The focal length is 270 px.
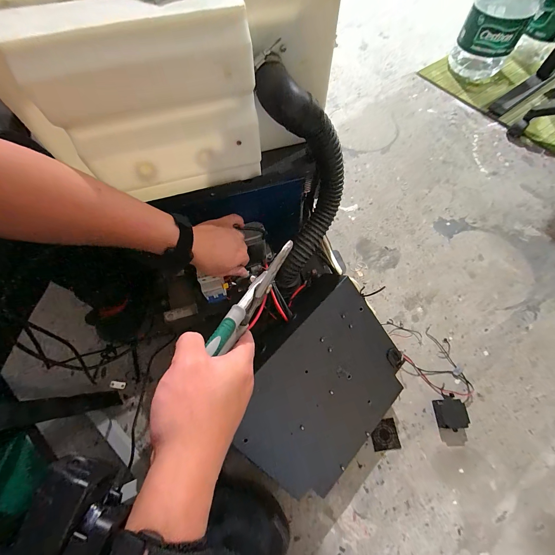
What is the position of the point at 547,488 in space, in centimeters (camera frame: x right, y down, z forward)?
(56.8, 44.3, 56.6)

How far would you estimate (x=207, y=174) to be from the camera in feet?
1.283

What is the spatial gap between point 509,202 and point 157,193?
1.065 metres

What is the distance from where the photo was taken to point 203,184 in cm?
40.6

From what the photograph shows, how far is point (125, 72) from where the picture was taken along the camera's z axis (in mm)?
251

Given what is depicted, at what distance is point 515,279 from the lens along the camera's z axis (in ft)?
2.524

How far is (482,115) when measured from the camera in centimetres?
106.2

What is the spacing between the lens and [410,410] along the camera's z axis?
0.635 meters

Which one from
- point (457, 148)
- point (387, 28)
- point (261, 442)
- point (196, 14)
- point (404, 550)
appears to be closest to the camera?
point (196, 14)

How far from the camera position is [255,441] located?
443 mm

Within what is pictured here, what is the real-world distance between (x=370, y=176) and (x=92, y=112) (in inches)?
33.81

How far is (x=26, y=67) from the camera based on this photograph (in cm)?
23.5

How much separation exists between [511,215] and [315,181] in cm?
79.3

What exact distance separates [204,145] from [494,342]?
0.810 m

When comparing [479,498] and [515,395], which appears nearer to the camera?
[479,498]

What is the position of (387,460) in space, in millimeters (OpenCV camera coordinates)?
(242, 403, 593)

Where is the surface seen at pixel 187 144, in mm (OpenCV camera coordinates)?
(-112, -165, 335)

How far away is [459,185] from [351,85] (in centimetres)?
63.9

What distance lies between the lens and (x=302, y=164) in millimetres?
434

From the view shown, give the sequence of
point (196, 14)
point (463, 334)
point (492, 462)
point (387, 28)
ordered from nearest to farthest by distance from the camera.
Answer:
point (196, 14) < point (492, 462) < point (463, 334) < point (387, 28)

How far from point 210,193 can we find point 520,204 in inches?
40.08

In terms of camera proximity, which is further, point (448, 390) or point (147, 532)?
point (448, 390)
